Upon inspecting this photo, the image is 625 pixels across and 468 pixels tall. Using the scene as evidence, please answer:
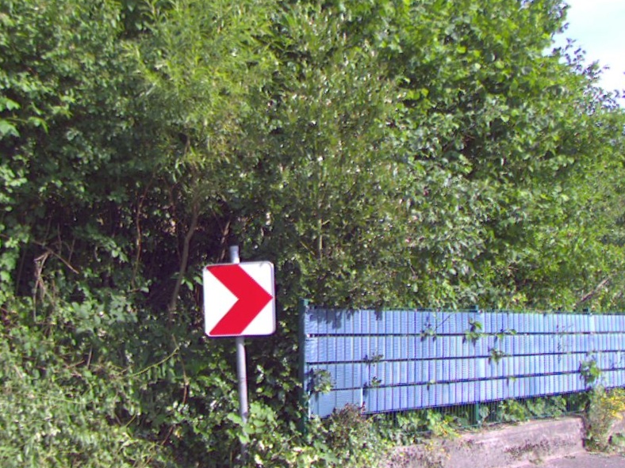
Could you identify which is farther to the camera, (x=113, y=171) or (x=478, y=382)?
(x=478, y=382)

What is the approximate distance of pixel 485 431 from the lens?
23.8 feet

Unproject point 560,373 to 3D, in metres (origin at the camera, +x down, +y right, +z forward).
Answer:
(1.37, 2.41, 8.58)

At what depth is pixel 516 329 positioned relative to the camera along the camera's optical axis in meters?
7.88

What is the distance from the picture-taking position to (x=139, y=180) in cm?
633

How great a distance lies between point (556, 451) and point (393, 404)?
2326 mm

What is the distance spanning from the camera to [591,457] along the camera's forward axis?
7.94 meters

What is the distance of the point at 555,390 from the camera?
30.1ft

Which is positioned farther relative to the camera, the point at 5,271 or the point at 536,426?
the point at 536,426

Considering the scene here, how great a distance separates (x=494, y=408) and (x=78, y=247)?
13.6 feet

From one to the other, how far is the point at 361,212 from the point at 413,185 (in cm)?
73

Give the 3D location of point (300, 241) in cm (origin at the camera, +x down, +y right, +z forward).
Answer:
(6, -11, 674)

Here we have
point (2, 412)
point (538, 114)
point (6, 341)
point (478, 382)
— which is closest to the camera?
point (2, 412)

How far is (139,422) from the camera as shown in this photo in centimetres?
623

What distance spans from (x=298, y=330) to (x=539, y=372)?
327cm

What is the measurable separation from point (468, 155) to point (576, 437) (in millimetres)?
2955

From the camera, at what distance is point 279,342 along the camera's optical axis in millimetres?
6073

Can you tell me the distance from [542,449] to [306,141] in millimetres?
3881

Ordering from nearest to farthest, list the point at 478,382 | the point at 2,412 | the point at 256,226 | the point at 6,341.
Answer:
the point at 2,412
the point at 6,341
the point at 478,382
the point at 256,226

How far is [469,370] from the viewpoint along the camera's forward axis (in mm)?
7357

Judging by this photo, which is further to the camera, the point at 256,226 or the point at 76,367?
the point at 256,226

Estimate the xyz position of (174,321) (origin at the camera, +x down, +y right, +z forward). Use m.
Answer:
(0.72, -1.19, 6.73)

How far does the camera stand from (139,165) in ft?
19.4
